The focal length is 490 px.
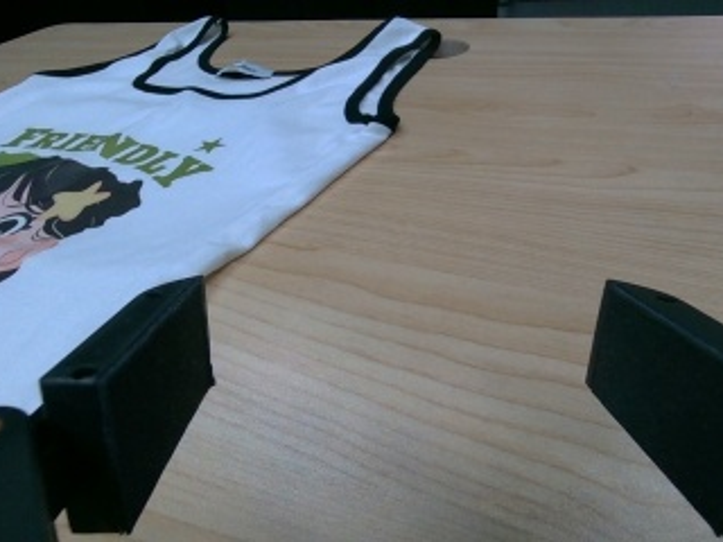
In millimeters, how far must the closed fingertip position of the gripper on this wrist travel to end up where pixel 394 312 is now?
63

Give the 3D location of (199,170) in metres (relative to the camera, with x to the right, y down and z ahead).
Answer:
(-0.089, -0.056, 0.270)

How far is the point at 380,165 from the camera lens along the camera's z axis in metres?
0.255

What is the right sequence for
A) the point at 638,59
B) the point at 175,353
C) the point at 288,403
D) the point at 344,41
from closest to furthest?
1. the point at 175,353
2. the point at 288,403
3. the point at 638,59
4. the point at 344,41

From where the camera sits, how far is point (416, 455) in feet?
0.437

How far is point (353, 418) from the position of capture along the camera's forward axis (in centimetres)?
14.4

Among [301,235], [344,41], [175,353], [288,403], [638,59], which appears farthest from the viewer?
[344,41]

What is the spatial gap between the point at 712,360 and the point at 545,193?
0.162 m

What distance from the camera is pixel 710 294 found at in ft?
0.539

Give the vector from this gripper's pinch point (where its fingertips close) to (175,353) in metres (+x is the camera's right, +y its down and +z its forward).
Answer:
(-0.039, 0.008, -0.030)

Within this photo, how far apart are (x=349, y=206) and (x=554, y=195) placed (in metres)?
0.092

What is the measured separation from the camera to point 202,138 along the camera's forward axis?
30.0cm

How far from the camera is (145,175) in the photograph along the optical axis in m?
0.272

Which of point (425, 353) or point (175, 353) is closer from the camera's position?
point (175, 353)

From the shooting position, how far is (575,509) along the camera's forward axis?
0.118 metres

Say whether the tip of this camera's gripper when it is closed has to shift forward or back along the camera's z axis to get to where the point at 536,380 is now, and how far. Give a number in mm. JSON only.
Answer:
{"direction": "forward", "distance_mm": 34}

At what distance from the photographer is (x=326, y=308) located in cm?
18.0

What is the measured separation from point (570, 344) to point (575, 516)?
0.054m

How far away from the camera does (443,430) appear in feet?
0.452

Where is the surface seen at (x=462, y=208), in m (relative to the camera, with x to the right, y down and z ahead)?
(0.044, -0.027, 0.218)

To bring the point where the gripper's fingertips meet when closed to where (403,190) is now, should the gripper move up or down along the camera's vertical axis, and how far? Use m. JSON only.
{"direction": "up", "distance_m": 0.045}

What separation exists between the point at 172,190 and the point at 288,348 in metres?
0.134

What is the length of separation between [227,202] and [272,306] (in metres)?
0.080

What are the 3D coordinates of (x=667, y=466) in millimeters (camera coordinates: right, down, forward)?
(49, 31, 79)

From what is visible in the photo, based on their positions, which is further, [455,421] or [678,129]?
[678,129]

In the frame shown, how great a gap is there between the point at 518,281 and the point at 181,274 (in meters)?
0.129

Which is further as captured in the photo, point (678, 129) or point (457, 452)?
point (678, 129)
